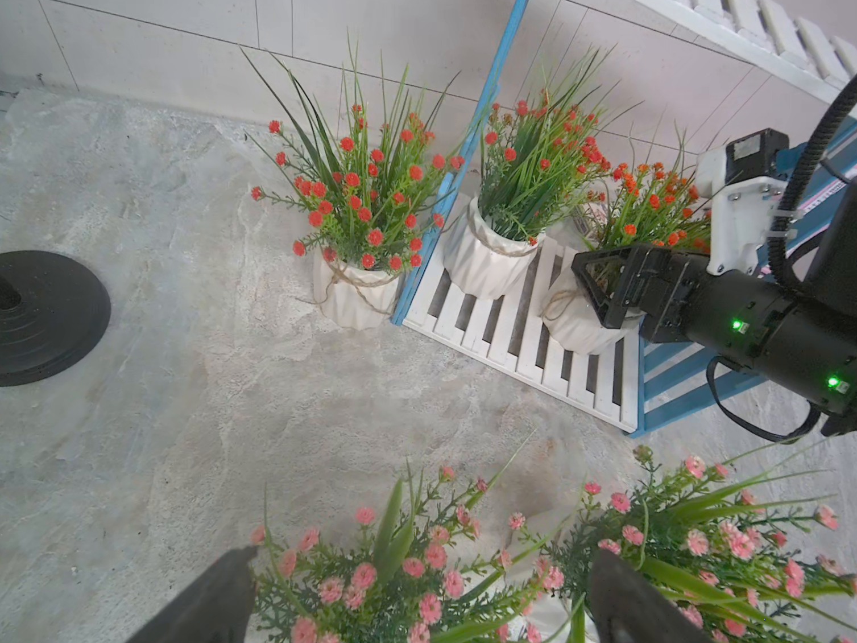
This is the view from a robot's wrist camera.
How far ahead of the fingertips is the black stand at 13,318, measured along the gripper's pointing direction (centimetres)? 20.9
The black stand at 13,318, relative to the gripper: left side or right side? left
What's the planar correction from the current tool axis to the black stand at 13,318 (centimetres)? left 31.9, down 3.2
